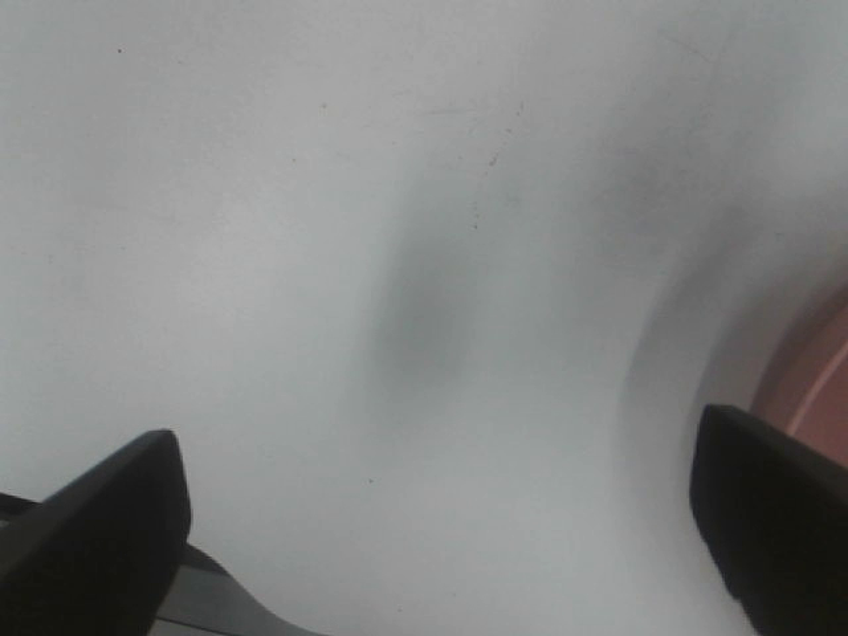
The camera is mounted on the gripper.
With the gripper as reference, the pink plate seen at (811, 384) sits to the right.
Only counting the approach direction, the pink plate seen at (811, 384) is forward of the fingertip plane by 92 millimetres.
